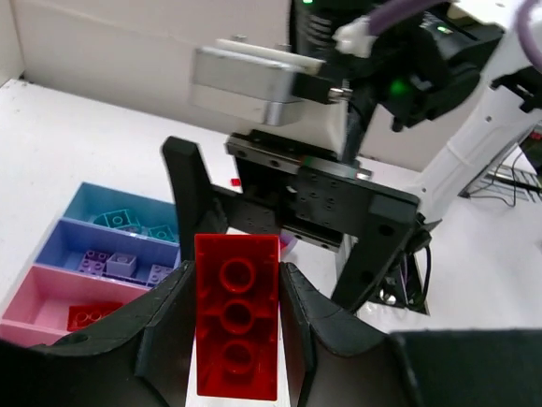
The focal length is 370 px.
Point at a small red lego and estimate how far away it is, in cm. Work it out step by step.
Pixel: (236, 266)
Opposite edges: (235, 396), (237, 234)
Span in pixels = √((237 - 235)² + (396 - 234)²) = 162 px
Physical span ≈ 6.2 cm
Depth = focal length · physical span / span in pixels = 370 · 6.2 / 162 = 14.2 cm
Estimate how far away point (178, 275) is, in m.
0.13
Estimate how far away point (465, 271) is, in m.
0.70
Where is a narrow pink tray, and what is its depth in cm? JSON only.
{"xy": [35, 317], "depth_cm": 45.6}
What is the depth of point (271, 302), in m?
0.14
